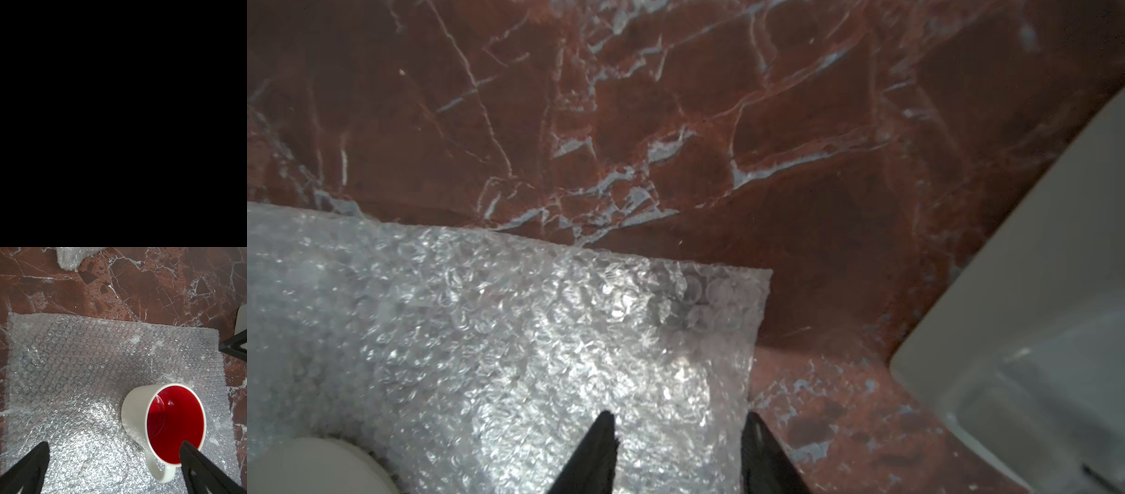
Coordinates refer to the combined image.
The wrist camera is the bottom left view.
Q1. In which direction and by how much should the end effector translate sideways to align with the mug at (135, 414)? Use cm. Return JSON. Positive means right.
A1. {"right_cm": 2.7}

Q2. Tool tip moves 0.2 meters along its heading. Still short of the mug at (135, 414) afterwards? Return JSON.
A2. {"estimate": false}

